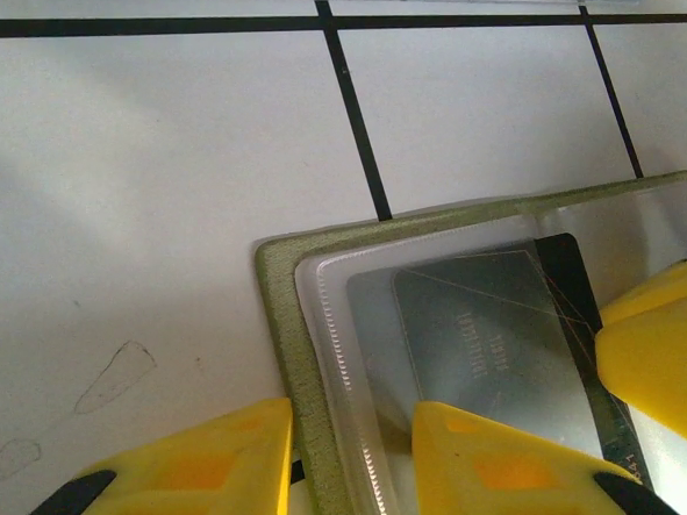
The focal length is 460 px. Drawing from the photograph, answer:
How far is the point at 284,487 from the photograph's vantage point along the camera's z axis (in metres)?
0.086

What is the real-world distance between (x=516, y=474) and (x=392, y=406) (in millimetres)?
30

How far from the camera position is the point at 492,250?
0.112m

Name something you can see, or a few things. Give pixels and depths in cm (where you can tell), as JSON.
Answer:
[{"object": "clear sleeve", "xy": [329, 348]}, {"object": "card holder", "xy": [376, 324], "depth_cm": 9.8}]

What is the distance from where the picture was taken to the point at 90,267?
8.7cm

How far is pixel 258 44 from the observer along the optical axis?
0.355 ft

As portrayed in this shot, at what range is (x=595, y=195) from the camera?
138mm

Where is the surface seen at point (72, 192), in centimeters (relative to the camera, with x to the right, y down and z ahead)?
(-5.2, -1.3, 8.8)

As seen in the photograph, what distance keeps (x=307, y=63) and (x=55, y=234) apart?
68mm

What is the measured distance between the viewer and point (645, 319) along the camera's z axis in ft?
0.329

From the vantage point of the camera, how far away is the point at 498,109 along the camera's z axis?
13.4 cm

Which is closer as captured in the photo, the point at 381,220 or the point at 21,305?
the point at 21,305

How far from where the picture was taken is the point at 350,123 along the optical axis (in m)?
0.114

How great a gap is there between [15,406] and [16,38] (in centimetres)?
6.9

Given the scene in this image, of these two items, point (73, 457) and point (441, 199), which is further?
point (441, 199)

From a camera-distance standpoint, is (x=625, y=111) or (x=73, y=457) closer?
(x=73, y=457)

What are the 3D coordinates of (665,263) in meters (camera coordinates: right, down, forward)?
(0.101, 0.002, 0.142)

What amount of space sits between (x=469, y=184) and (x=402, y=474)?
0.075 m
